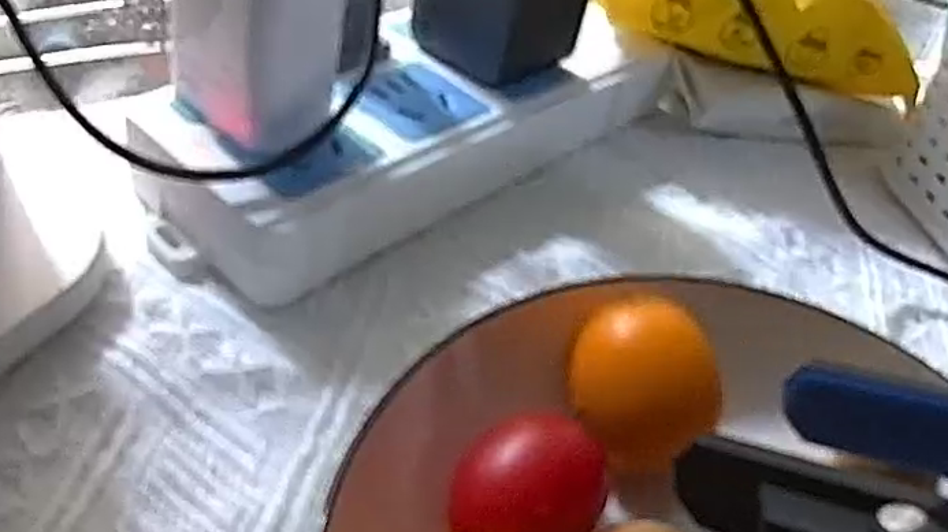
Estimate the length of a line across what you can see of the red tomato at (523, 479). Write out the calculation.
Physical size ≈ 2.8 cm
Edge pixels: (457, 462), (606, 501)
Apparent size = √((606 - 457)² + (501 - 462)²) = 154 px
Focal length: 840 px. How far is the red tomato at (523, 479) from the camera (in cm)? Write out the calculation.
Depth = focal length · physical size / apparent size = 840 · 2.8 / 154 = 15.3 cm
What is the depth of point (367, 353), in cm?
20.2
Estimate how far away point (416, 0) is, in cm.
24.3
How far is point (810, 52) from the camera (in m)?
0.29
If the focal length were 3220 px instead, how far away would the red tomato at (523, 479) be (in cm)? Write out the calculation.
Depth = focal length · physical size / apparent size = 3220 · 2.8 / 154 = 58.5 cm
